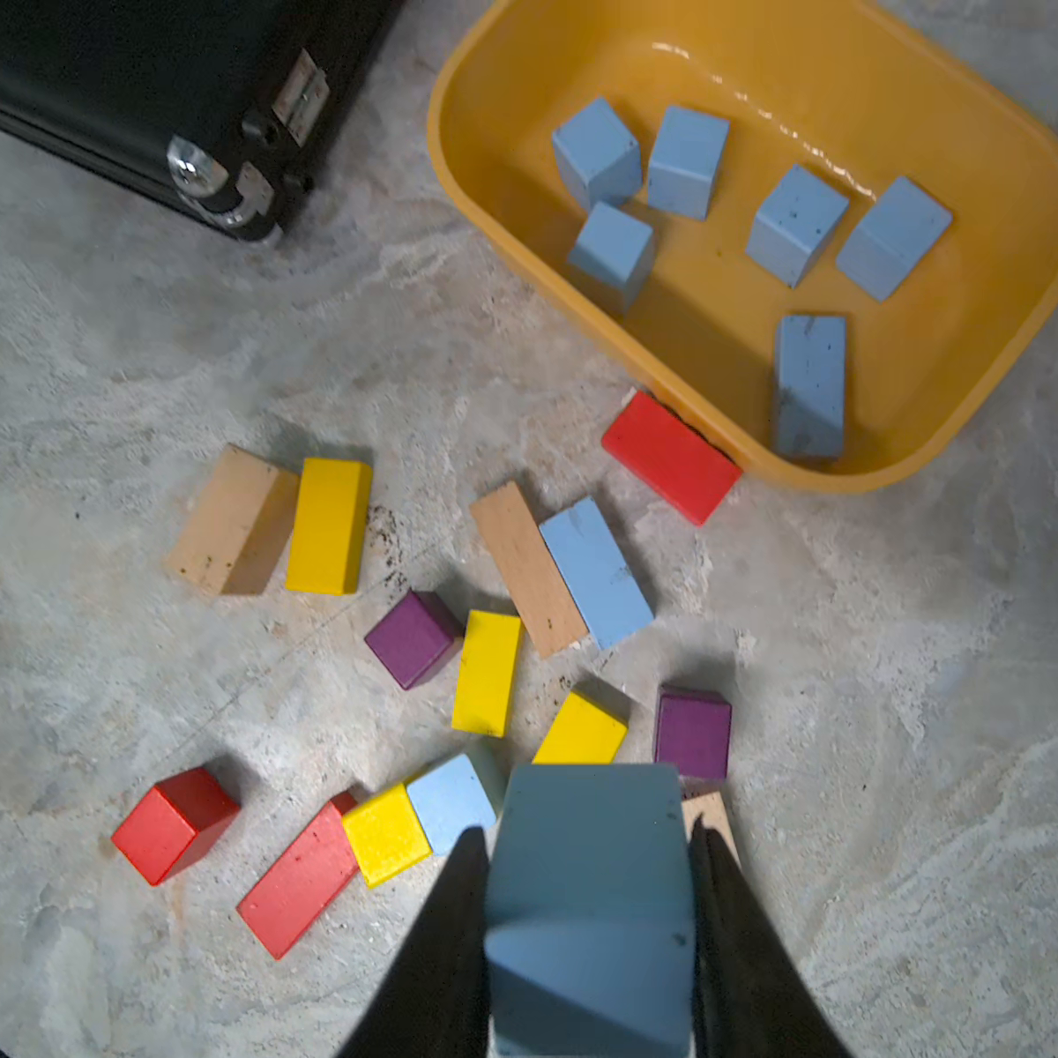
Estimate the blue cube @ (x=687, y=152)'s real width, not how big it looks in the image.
3 cm.
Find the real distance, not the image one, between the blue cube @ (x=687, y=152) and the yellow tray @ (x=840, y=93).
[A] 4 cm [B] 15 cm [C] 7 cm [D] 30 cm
[C]
